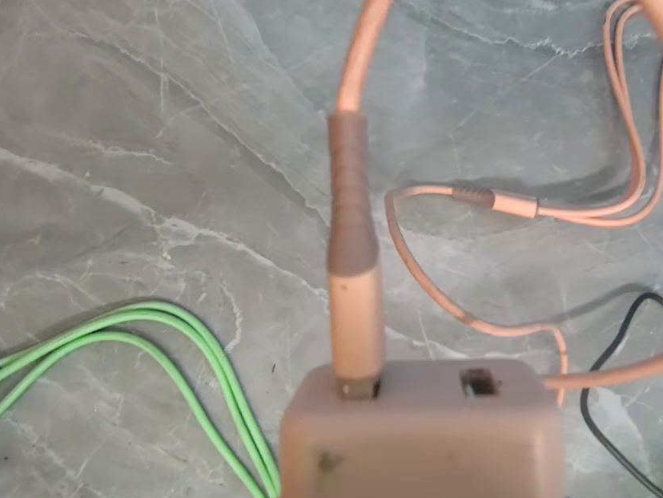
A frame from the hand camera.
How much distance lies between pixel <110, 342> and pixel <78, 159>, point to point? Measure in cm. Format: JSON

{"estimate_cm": 7.9}

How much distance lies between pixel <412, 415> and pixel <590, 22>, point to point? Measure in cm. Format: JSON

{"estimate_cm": 26.6}

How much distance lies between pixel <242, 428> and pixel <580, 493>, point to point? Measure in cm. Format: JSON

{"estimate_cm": 15.1}

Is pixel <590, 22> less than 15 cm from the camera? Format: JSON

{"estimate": false}

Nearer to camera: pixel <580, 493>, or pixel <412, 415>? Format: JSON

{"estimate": "pixel <412, 415>"}

